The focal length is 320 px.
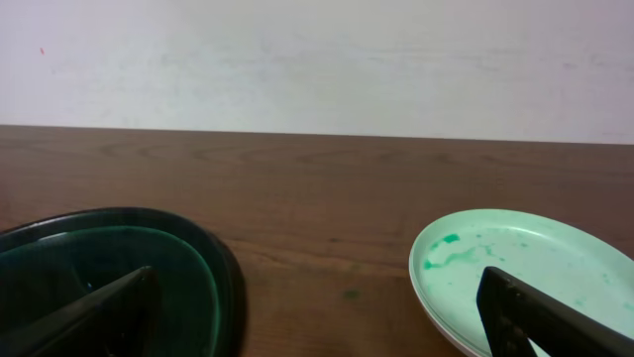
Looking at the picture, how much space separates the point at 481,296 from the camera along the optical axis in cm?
9.6

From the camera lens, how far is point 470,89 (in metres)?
0.547

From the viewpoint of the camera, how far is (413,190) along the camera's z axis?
1.475 feet

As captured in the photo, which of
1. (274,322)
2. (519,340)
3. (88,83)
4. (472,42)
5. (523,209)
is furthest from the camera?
(88,83)

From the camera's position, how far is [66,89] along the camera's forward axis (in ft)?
2.293

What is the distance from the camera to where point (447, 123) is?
22.89 inches

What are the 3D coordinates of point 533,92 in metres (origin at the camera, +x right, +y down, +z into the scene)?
(0.366, -0.141, 0.531)

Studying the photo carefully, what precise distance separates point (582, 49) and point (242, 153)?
571 millimetres

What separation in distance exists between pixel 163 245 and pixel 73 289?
0.293 ft

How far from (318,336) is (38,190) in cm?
50.7

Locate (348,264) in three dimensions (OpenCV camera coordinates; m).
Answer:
(0.035, 0.090, 0.334)

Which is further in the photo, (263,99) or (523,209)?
(263,99)

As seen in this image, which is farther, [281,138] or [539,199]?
[281,138]

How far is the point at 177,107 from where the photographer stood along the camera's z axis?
0.666 metres

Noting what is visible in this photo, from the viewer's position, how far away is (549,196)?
1.380 feet

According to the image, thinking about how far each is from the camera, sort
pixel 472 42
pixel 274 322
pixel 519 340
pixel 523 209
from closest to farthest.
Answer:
pixel 519 340, pixel 274 322, pixel 523 209, pixel 472 42

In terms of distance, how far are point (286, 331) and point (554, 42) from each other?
0.566 m

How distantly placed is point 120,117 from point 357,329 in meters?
0.689

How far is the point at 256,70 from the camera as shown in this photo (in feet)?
1.961

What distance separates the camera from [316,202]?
43.4 cm

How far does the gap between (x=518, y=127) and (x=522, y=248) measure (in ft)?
1.063

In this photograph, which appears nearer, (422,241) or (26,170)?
(422,241)

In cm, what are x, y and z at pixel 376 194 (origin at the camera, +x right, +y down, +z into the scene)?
(8.7, 2.4, 44.4)
